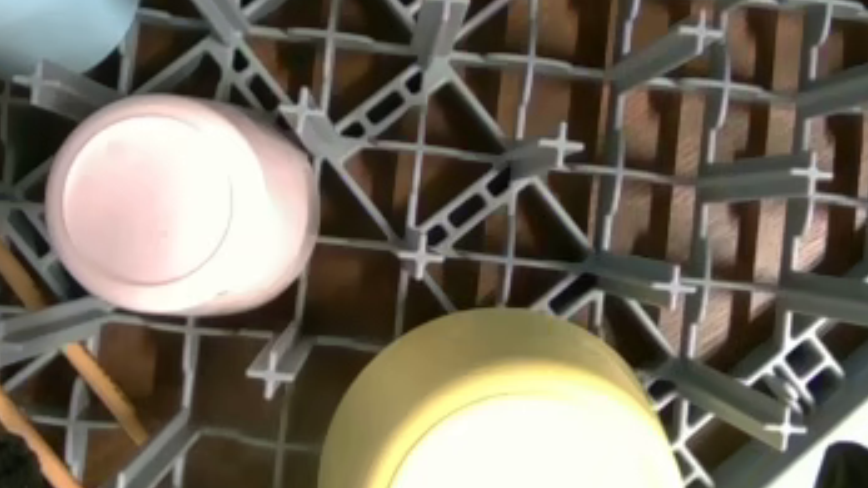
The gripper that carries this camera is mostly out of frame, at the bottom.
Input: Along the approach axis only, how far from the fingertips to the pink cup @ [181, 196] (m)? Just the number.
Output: 0.117
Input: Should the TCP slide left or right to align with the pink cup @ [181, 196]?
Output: left
